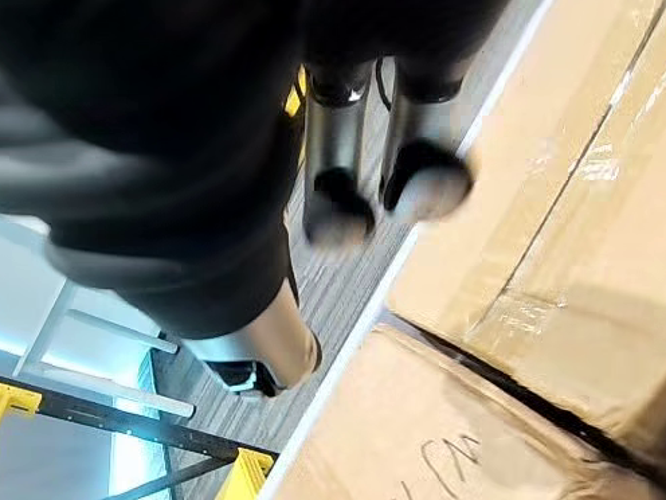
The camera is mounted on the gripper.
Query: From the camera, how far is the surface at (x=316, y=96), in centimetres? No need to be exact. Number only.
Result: 11
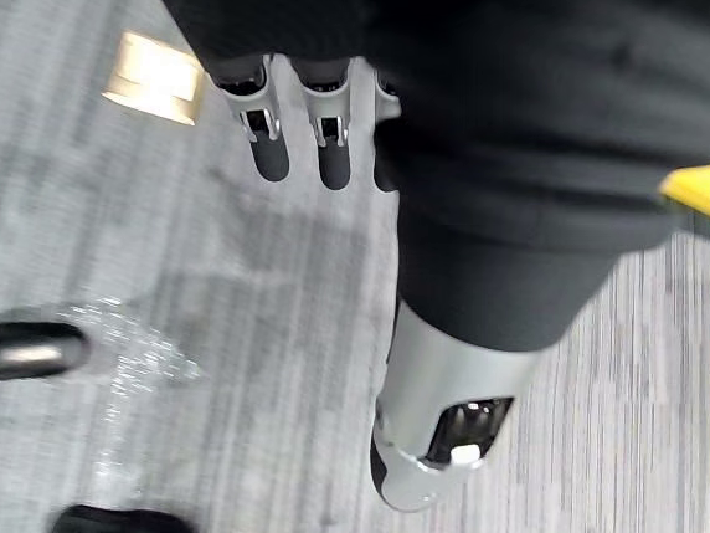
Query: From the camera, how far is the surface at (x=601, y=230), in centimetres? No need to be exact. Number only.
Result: 6
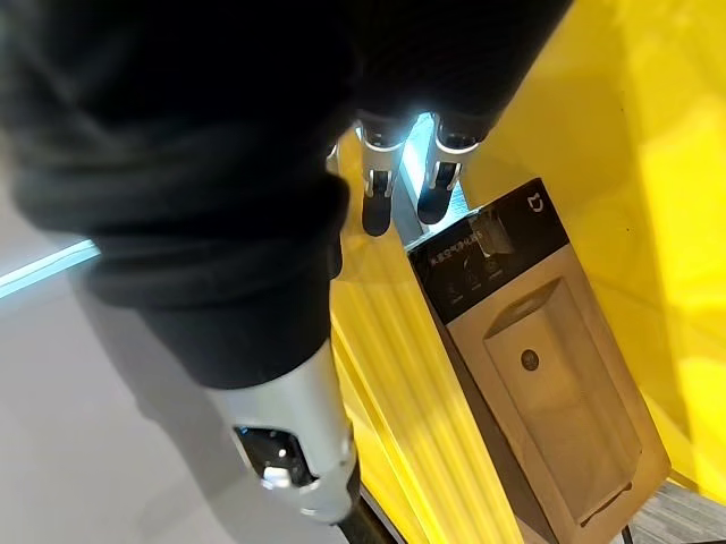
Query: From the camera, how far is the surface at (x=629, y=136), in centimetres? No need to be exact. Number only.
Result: 40
